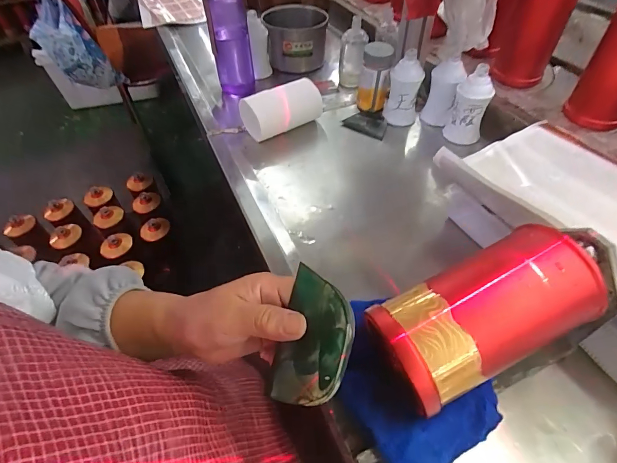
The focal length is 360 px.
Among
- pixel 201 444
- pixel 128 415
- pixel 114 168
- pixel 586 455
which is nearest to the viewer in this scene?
pixel 128 415

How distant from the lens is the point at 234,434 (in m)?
0.304

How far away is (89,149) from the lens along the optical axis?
1937mm

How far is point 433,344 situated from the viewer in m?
0.255

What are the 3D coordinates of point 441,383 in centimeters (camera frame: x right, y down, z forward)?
(10.1, 11.5, 27.3)

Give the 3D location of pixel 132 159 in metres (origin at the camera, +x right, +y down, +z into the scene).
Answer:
(-0.926, -0.380, 1.895)

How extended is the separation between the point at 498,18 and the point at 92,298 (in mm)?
828

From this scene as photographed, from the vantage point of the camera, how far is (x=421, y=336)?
25.8 cm

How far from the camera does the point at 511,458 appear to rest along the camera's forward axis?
1.004ft

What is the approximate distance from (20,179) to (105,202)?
1.235 m

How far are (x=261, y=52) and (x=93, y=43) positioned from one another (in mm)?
805

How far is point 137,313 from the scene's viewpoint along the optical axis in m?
0.317

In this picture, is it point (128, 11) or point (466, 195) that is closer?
point (466, 195)

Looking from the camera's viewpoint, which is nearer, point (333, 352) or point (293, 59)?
point (333, 352)

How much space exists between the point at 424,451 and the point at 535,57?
697 mm

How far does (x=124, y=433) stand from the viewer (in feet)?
0.680

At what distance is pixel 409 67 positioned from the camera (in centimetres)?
59.7

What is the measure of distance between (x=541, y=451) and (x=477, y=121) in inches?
18.56

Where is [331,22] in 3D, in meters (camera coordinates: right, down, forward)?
(0.062, -0.568, 0.981)

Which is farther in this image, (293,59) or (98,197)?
(98,197)

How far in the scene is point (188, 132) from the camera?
6.003ft

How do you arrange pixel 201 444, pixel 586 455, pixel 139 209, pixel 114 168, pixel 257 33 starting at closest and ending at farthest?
pixel 201 444
pixel 586 455
pixel 257 33
pixel 139 209
pixel 114 168

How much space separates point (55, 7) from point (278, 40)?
845 millimetres
